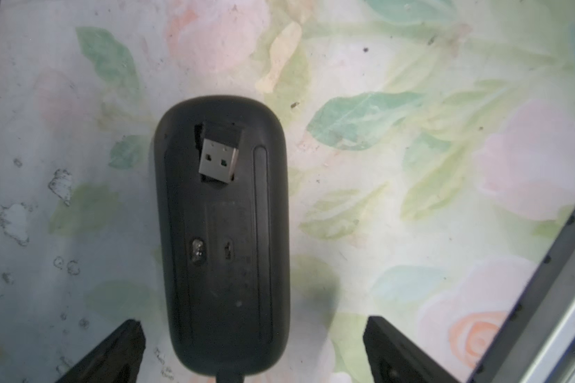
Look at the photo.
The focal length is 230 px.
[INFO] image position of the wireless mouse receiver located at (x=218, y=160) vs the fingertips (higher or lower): Higher.
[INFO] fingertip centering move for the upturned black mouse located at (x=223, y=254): Left 1.2 centimetres / up 2.4 centimetres.
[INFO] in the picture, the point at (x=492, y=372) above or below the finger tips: Below.
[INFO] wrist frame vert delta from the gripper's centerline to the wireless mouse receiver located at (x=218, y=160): Up 5.7 centimetres.
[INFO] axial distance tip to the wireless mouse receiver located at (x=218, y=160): 2.0 centimetres.
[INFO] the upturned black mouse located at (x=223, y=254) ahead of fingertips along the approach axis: 1.0 centimetres.
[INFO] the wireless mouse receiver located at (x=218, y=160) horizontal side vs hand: Left.
